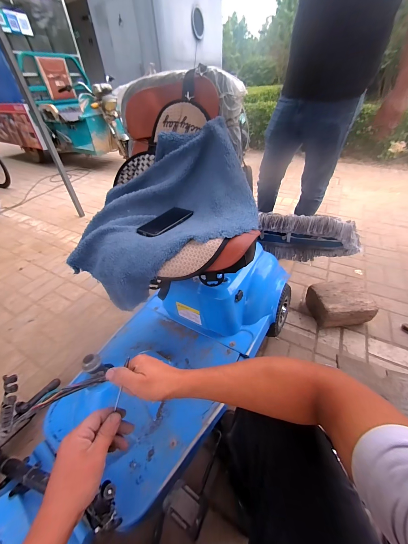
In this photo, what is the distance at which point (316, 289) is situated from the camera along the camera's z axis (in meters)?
1.021

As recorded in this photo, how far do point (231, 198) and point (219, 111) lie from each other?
253 mm

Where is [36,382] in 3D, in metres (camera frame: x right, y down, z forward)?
(-0.660, 0.431, 0.889)

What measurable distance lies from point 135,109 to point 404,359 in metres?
1.324

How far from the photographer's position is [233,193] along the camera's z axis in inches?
23.73

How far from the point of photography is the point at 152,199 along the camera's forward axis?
64.0 cm

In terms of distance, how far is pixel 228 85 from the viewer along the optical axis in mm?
577

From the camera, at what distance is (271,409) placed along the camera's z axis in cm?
31.8

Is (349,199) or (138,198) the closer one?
(138,198)

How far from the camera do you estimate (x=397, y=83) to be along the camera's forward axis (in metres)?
0.758

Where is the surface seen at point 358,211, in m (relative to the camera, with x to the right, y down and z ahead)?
(1.283, -0.509, 1.766)

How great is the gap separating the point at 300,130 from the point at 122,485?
54.70 inches

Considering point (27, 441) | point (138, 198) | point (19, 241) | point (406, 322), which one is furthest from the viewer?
point (19, 241)

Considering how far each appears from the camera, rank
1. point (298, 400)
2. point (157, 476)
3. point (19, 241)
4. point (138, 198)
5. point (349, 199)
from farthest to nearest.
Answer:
point (349, 199) > point (19, 241) > point (138, 198) > point (157, 476) > point (298, 400)

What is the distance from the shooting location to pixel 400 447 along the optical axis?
0.688ft

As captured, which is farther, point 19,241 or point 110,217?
point 19,241

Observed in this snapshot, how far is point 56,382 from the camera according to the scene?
2.806 feet

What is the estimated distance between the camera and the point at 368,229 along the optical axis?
1.492 metres

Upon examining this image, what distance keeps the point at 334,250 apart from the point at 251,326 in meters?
0.507

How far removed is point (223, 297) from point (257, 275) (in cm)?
16.8

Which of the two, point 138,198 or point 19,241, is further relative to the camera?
point 19,241

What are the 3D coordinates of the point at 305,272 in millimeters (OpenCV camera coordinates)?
(589, -5, 1251)

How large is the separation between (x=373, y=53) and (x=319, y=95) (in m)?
0.186
